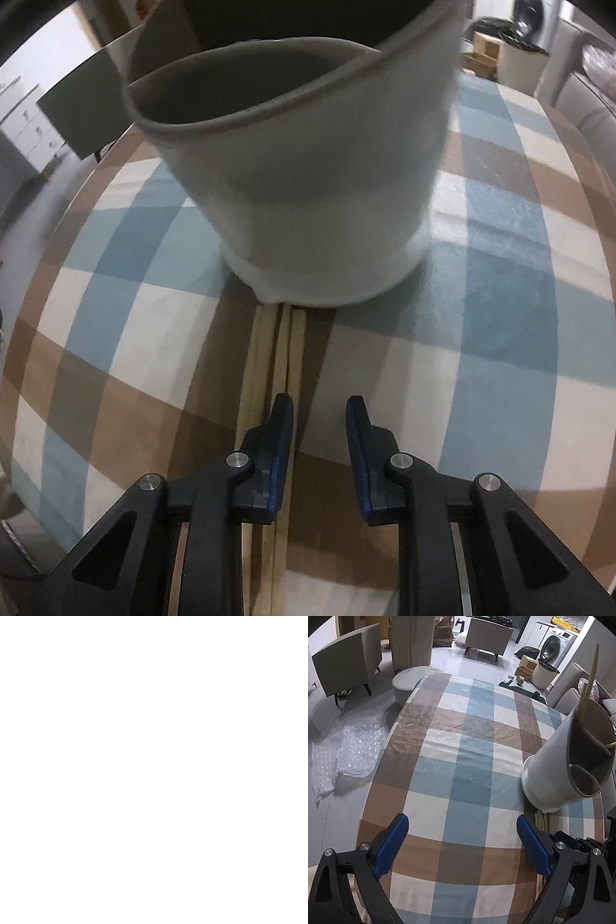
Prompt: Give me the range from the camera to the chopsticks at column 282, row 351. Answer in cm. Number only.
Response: 13.2

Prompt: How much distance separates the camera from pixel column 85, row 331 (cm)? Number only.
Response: 16.0

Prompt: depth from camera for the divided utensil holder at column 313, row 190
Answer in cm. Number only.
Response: 7.1

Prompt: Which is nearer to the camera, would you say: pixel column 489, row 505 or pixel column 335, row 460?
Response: pixel column 489, row 505

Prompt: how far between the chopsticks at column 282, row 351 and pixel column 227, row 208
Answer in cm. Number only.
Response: 7.1

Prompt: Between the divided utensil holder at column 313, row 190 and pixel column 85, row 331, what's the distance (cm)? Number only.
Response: 18.5

